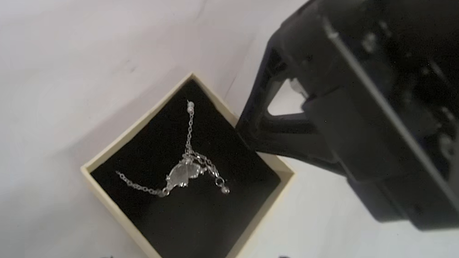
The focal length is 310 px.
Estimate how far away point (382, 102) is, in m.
0.077
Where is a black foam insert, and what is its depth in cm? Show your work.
Position in the image: (192, 224)
Edges: (142, 128), (238, 237)
Span in pixels = sqrt((238 - 142)**2 + (237 - 128)**2) = 145 px
True span ~ 7.5 cm
Distance from the camera = focal length * true span / span in pixels = 310 * 7.5 / 145 = 16.0 cm
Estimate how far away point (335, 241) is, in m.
0.192
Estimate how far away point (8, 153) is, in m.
0.179
